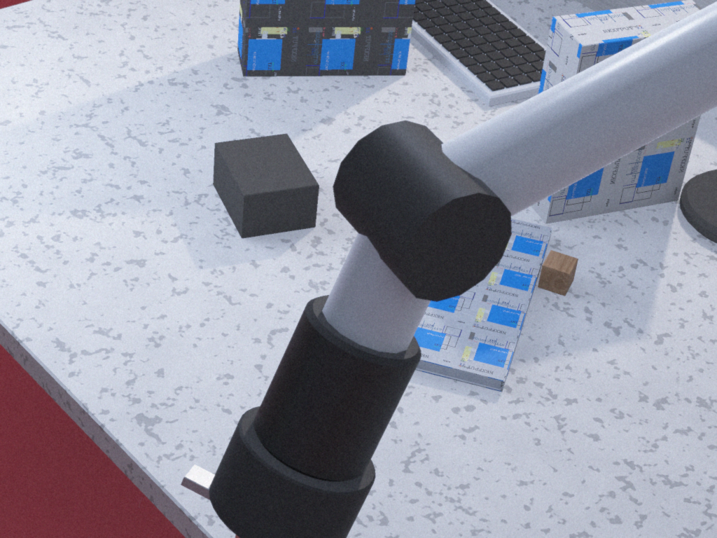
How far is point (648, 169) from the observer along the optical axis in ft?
5.161

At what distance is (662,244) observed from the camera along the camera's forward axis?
5.099 feet

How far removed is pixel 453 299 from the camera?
1430mm

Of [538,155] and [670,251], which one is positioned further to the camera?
[670,251]

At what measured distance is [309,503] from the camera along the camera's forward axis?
0.789 metres

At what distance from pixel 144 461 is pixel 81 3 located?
779 millimetres

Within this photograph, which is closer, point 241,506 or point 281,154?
point 241,506

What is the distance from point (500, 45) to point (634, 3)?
198mm

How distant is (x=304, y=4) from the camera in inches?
66.81

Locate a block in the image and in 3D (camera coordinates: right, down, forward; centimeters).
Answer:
[557,272], at (19.0, 0.4, 145.9)

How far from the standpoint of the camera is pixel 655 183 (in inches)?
62.61

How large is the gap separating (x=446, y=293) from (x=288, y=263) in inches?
28.45

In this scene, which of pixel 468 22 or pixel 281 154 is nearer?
pixel 281 154

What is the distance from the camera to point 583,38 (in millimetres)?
1450

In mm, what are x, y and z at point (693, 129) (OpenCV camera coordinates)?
(342, -143, 1564)

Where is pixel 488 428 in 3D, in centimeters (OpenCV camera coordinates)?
(11.1, 13.7, 131.4)

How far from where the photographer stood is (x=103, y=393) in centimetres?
130.4

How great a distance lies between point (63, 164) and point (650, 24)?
0.605m
